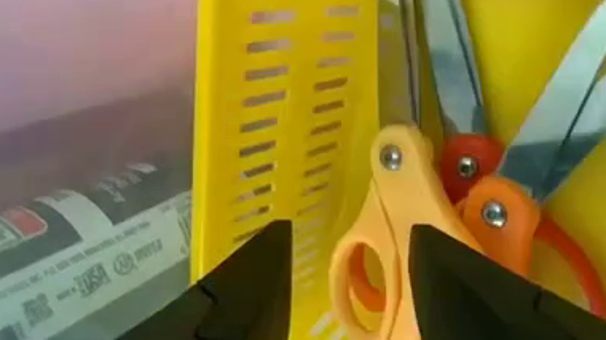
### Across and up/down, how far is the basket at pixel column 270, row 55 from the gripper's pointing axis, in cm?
Go 1.9 cm to the left and 3.4 cm up.

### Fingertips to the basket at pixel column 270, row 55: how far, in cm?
I'd put it at 5.0 cm.

